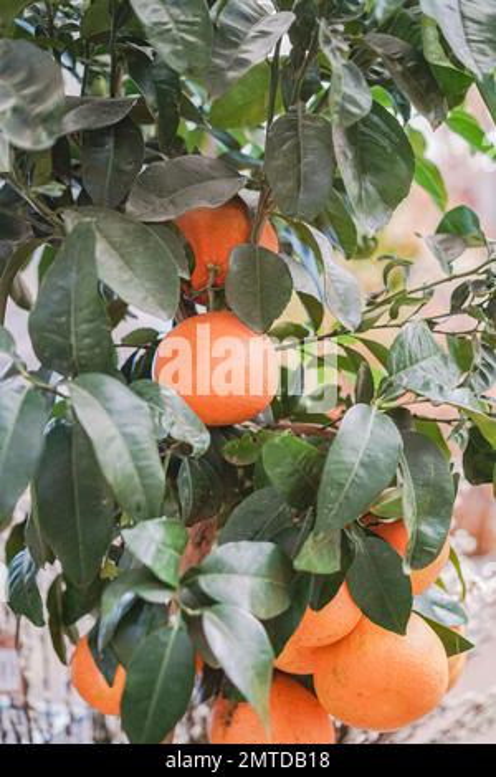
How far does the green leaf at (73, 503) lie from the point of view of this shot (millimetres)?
Roughly 769 mm.
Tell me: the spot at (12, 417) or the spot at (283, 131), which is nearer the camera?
The spot at (12, 417).
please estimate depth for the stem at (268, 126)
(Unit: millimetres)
Roughly 873 mm.
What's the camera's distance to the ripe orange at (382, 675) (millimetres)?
Roughly 884 mm.
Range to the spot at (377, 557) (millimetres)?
Roughly 860 mm.
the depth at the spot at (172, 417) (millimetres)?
Roughly 785 mm.
